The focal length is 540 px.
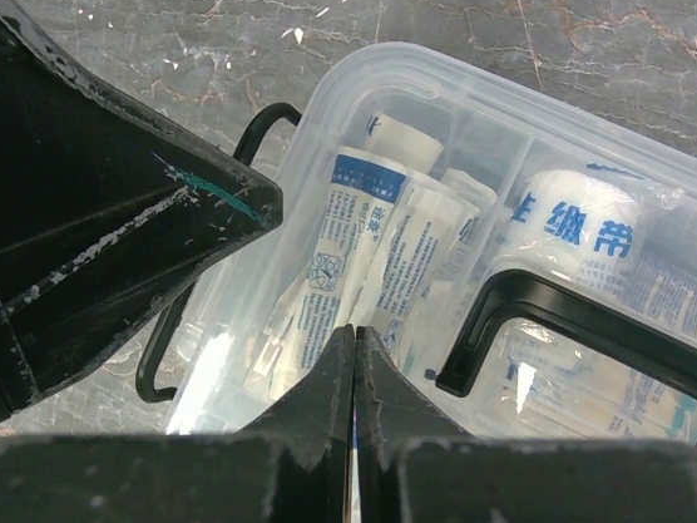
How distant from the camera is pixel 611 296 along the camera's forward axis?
14.5cm

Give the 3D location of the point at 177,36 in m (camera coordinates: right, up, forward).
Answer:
(-0.096, 0.126, 0.308)

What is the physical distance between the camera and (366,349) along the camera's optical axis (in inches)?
4.78

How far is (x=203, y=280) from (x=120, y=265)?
5.4cm

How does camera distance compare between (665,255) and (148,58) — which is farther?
(148,58)

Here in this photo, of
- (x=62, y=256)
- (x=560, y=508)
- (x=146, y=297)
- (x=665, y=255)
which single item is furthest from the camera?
(x=665, y=255)

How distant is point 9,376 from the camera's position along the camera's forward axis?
0.094 meters

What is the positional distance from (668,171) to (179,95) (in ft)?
0.831

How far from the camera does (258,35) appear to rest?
0.986ft

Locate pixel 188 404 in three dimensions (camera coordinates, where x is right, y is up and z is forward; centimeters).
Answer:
(-4.9, -4.4, 16.6)

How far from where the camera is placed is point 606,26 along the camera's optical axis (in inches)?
10.69

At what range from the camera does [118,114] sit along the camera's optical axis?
0.322ft

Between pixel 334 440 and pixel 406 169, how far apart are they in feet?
0.334

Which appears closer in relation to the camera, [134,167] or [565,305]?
[134,167]

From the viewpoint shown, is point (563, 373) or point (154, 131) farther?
point (563, 373)

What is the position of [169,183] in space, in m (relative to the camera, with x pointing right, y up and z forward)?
(-0.038, 0.016, 0.116)

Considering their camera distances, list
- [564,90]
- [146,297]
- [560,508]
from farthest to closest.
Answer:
1. [564,90]
2. [146,297]
3. [560,508]

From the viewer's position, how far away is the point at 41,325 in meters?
0.103

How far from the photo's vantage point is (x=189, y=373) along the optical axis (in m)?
0.167

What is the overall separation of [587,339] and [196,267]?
103 millimetres

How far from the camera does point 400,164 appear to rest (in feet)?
0.523

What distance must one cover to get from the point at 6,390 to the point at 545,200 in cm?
13.2

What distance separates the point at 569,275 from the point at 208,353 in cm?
10.8
